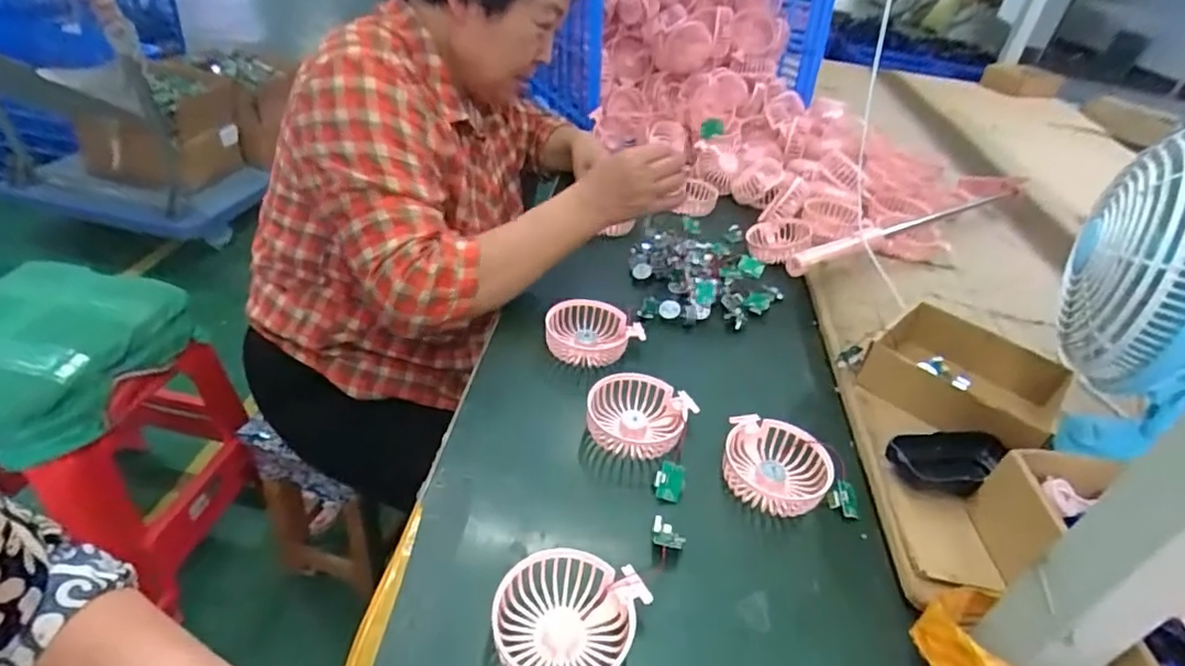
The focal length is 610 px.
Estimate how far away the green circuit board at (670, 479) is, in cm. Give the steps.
Endpoints: (669, 460), (669, 503)
Real span ≈ 3.6 cm
Span in pixels = 503 − 460 = 43 px
Depth = focal length × real span / span in pixels = 610 × 3.6 / 43 = 51.1 cm
